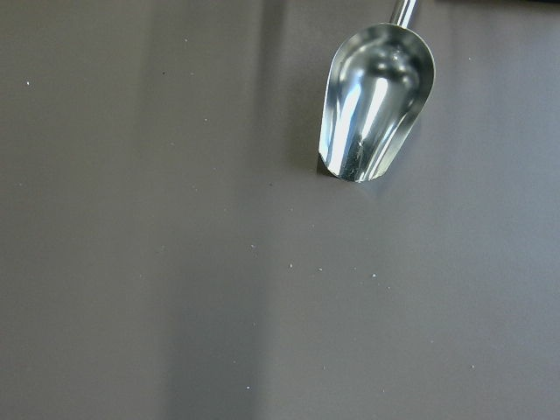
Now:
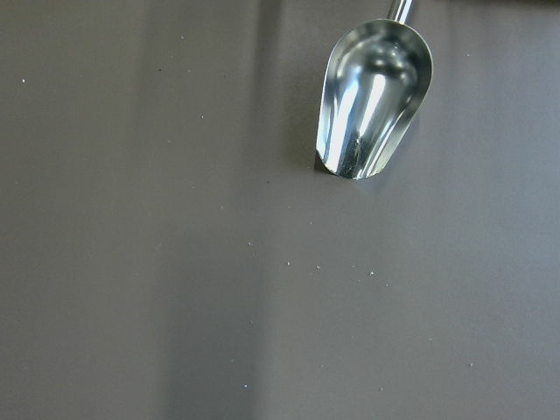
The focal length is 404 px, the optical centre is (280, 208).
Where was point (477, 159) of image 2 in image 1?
[478, 162]
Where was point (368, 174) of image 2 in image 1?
[371, 177]
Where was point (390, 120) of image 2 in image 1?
[392, 123]
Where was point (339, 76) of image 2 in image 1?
[342, 80]
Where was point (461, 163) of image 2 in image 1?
[463, 166]
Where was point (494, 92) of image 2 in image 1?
[496, 96]
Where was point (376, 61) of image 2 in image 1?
[379, 65]
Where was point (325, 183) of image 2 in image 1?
[327, 185]
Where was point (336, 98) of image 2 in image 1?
[339, 101]
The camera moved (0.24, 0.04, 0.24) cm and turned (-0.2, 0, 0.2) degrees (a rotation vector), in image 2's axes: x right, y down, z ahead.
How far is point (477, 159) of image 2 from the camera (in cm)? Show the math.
Match in image 1: (478, 162)
Lens distortion: small
Without the rotation = (478, 162) rotated by (0.2, 0, -0.2) degrees = (478, 160)
Disparity in x = 478 - 477 = 1 px, too small to triangulate
Estimated depth ≈ 40.8 cm
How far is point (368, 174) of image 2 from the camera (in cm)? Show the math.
Match in image 1: (371, 177)
Lens distortion: small
Without the rotation = (371, 177) rotated by (0.2, 0, -0.2) degrees = (371, 175)
Disparity in x = 371 - 368 = 3 px, too small to triangulate
Estimated depth ≈ 40.0 cm
